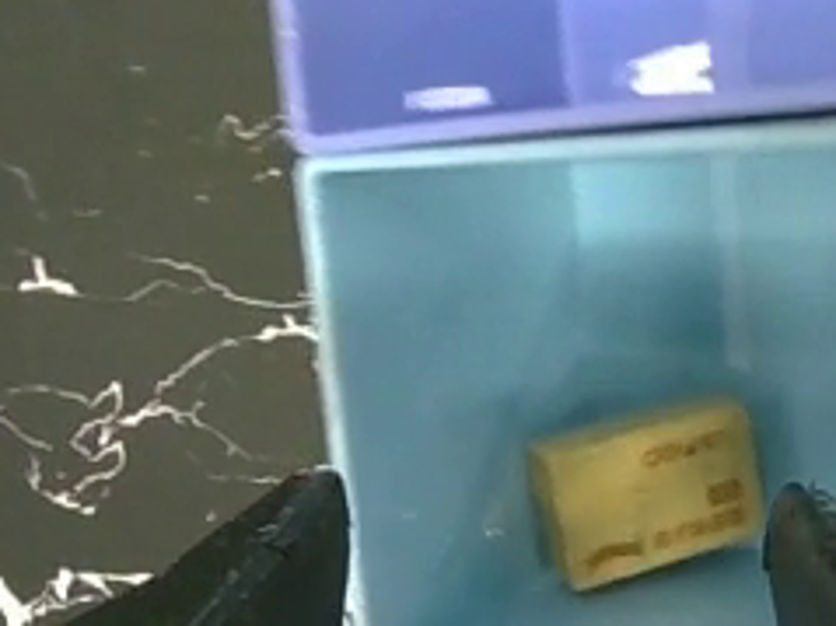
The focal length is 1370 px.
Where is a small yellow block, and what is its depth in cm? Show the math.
Location: (645, 491)
Edge pixels: (545, 520), (758, 463)
Span in pixels = sqrt((758 - 545)^2 + (520 - 463)^2) = 220 px
True span ≈ 3.4 cm
Distance = focal length * true span / span in pixels = 1370 * 3.4 / 220 = 21.2 cm
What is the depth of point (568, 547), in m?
0.201
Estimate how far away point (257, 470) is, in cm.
27.5
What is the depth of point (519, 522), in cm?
20.7
